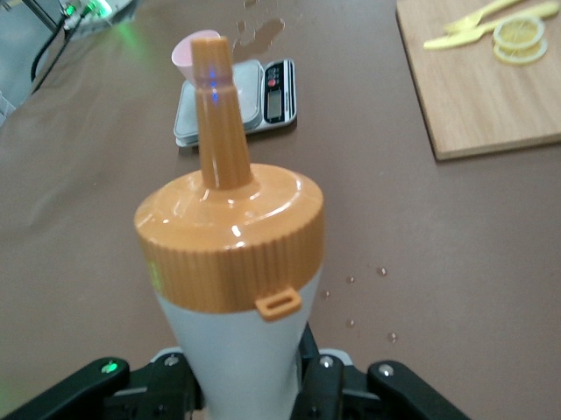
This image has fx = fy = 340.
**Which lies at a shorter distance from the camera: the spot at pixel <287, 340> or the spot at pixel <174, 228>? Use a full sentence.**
Looking at the spot at pixel <287, 340> and the spot at pixel <174, 228>, the camera sits closer to the spot at pixel <174, 228>.

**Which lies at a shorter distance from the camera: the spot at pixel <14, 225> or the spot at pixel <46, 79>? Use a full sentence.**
Looking at the spot at pixel <14, 225> and the spot at pixel <46, 79>, the camera sits closer to the spot at pixel <14, 225>.

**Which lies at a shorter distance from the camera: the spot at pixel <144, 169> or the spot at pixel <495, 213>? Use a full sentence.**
Looking at the spot at pixel <144, 169> and the spot at pixel <495, 213>, the camera sits closer to the spot at pixel <495, 213>.

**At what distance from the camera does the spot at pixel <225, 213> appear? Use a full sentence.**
The distance between the lens and the spot at pixel <225, 213> is 7.8cm.

